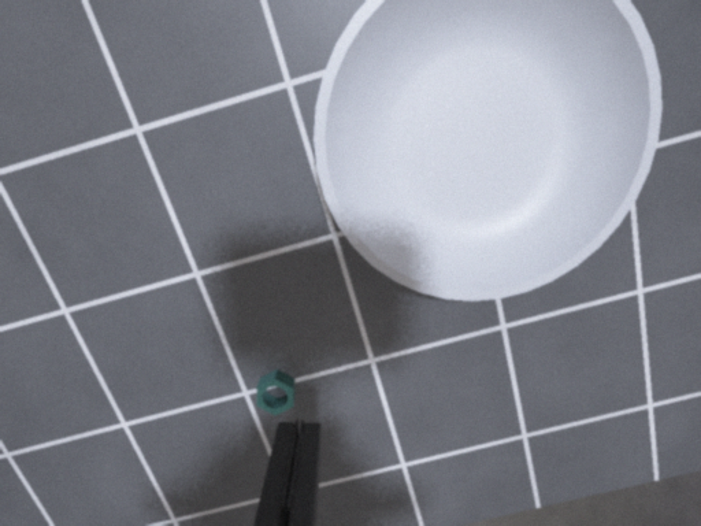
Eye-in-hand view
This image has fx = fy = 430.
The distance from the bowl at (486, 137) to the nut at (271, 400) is 0.114 metres.
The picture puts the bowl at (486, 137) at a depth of 0.129 metres.
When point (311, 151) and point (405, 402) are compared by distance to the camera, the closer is point (311, 151).
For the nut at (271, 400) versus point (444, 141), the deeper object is the nut at (271, 400).
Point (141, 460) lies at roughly 0.166 metres from the camera.
